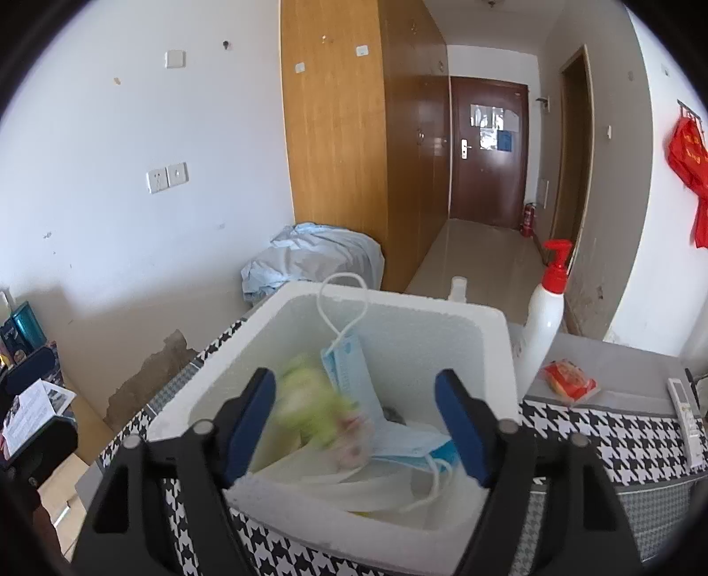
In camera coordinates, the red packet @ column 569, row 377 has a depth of 11 inches.
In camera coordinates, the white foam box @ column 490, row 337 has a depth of 6 inches.
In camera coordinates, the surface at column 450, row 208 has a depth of 135 inches.
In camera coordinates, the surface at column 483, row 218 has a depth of 129 inches.
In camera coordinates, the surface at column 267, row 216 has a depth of 53 inches.
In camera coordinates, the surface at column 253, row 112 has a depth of 40 inches.
